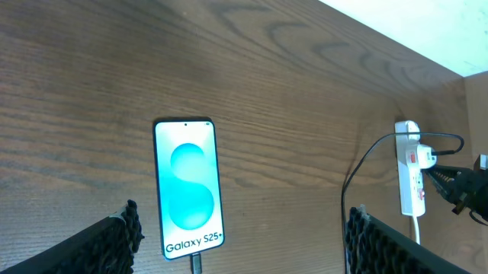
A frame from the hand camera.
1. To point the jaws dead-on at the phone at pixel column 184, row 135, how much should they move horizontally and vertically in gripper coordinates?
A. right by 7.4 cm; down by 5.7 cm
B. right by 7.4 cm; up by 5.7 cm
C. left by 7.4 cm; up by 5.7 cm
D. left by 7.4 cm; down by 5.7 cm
D
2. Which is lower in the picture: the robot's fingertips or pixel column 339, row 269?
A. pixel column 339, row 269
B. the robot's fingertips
A
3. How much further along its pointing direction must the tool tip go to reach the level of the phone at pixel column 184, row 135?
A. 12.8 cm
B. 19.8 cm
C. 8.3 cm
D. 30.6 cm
B
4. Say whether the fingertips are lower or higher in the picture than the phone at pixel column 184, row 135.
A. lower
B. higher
A
